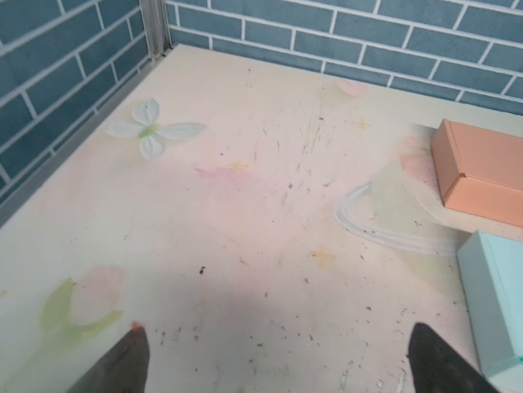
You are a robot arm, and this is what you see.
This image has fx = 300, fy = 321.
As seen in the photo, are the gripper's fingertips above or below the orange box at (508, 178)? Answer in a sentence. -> The gripper's fingertips appear below the orange box at (508, 178) in the photo.
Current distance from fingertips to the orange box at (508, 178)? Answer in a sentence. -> The straight-line distance between the gripper tips and the orange box at (508, 178) is 346 mm.
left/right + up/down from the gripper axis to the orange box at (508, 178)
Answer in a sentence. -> The sideways and vertical offset from the gripper's axis to the orange box at (508, 178) is 257 mm to the right and 71 mm down.
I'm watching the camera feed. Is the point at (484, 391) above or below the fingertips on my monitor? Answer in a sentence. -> In the frame, the point at (484, 391) is below the fingertips.
